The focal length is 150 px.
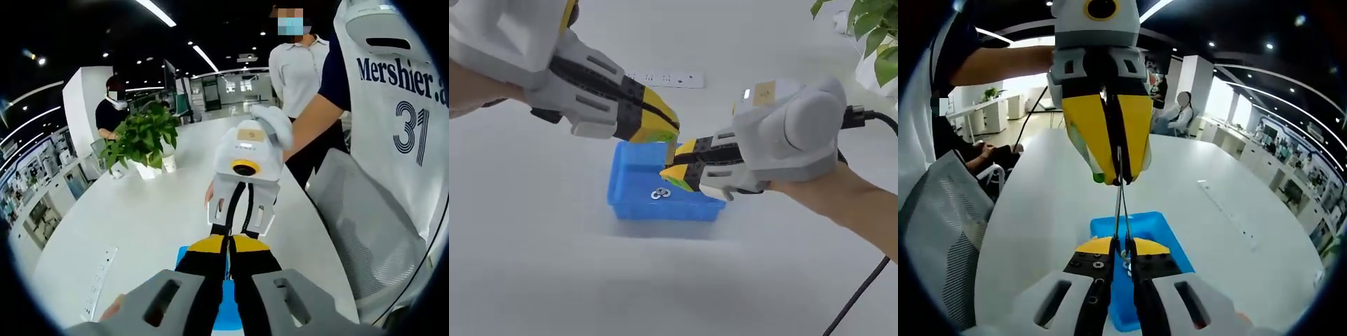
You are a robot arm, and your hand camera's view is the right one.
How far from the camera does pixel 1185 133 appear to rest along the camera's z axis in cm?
205.8

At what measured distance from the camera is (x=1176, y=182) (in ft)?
1.422

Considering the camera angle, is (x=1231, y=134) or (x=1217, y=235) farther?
(x=1231, y=134)

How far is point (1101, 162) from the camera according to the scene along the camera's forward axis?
8.1 centimetres

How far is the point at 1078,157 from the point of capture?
1.507 feet

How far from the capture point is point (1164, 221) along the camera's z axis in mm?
228

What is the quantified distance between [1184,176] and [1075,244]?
40.0 centimetres

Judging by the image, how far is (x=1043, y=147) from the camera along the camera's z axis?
0.483 meters

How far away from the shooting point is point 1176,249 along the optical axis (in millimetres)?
192

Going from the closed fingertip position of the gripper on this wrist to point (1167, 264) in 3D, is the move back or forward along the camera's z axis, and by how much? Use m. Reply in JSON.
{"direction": "back", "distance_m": 0.058}

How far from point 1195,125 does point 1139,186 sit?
162.19 inches

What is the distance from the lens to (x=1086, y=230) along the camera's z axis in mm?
248

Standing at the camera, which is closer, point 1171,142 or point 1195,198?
point 1195,198

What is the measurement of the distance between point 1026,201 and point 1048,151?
241 millimetres

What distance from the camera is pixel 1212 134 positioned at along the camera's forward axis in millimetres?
2625

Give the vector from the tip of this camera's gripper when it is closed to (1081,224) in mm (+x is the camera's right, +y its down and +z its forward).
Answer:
(-83, 38, 129)

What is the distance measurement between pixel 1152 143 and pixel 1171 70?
4145 mm

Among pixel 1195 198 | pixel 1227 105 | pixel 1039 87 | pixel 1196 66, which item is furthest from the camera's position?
pixel 1227 105

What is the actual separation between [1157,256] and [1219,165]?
0.739 m

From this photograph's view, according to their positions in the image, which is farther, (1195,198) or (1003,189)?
(1195,198)

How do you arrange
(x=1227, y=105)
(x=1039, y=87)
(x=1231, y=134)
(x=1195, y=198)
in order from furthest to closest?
1. (x=1227, y=105)
2. (x=1039, y=87)
3. (x=1231, y=134)
4. (x=1195, y=198)

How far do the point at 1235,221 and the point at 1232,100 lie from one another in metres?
5.606

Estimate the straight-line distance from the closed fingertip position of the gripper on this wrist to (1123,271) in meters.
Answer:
0.112

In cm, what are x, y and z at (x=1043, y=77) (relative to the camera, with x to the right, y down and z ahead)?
(-227.0, -263.0, 306.8)

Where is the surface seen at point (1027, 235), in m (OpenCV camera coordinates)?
(-0.170, 0.115, 0.202)

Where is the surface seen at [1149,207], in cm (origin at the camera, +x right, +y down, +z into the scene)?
(5.8, 8.3, 32.7)

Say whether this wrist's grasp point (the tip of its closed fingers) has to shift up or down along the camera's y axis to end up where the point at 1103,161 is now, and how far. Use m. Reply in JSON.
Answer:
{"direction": "up", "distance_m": 0.067}
